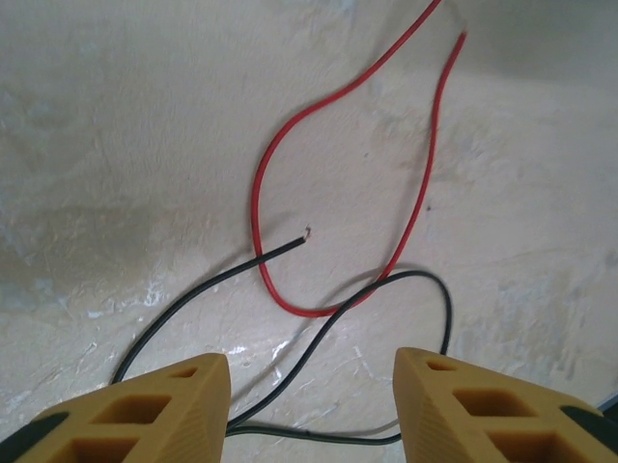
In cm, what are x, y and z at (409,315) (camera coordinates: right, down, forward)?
(6.0, 5.0, 21.5)

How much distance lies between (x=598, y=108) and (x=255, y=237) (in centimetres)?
29.2

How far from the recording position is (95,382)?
14.4 centimetres

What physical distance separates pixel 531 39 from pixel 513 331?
0.647 ft

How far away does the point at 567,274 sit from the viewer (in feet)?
0.93

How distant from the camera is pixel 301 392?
0.612 ft

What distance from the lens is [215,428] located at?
0.272 feet

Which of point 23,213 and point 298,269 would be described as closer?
point 23,213

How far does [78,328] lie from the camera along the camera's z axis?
0.14 metres

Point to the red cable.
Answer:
[254,212]

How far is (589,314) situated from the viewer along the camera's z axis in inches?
11.94

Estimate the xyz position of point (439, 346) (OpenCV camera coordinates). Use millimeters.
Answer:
(82, 72, 228)

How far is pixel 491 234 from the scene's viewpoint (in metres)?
0.24

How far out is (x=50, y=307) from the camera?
5.35 inches

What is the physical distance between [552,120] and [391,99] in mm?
144

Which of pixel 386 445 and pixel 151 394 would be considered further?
pixel 386 445

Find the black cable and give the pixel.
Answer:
(328, 324)
